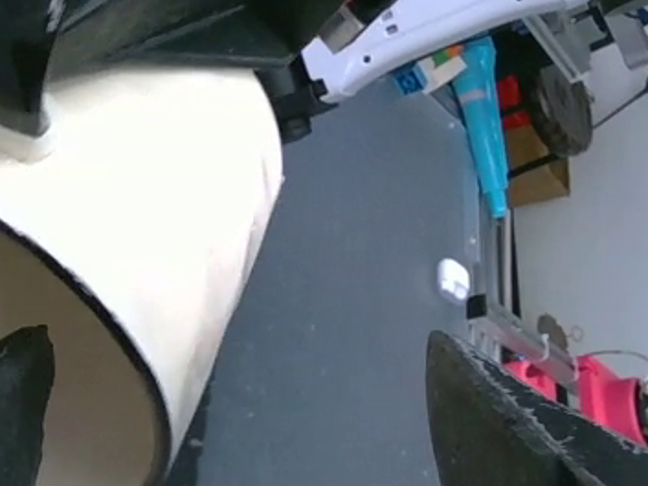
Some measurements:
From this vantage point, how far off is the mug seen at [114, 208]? approx. 4.8 in
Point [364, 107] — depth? approx. 36.1 in
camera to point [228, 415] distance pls approx. 24.6 in
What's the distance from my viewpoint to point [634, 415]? approx. 43.8 in
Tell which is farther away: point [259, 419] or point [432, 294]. point [432, 294]
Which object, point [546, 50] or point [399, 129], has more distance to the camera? point [546, 50]
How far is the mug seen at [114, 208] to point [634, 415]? approx. 43.9 in
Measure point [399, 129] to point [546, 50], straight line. approx. 27.2 in
